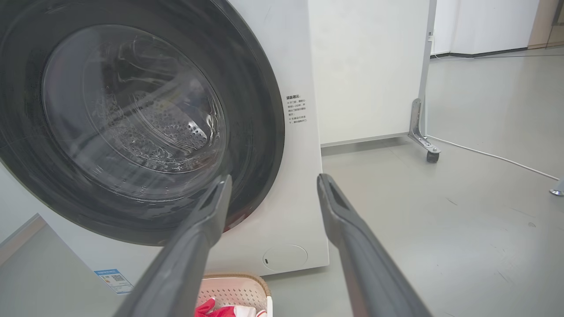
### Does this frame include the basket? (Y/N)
Y

